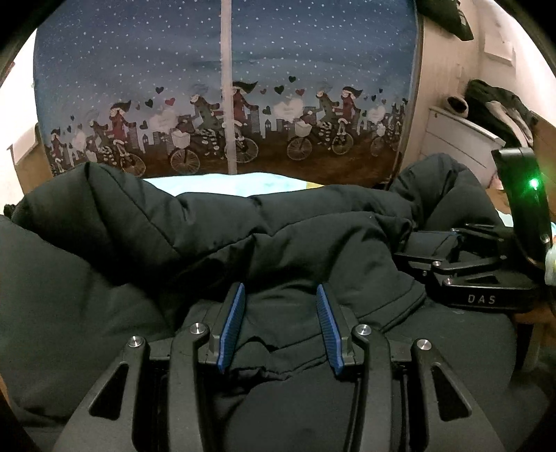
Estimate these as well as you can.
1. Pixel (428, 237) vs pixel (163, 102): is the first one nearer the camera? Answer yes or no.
yes
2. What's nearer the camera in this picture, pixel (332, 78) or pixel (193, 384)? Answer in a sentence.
I'd say pixel (193, 384).
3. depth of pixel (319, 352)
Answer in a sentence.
It's about 96 millimeters away.
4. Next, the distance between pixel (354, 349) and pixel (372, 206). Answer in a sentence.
It's about 119 millimeters.
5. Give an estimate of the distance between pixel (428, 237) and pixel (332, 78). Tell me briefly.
About 619 millimeters, straight-line.
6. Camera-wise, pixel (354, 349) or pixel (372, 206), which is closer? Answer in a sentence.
Pixel (354, 349) is closer.
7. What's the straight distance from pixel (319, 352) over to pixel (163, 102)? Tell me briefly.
About 638 millimeters apart.
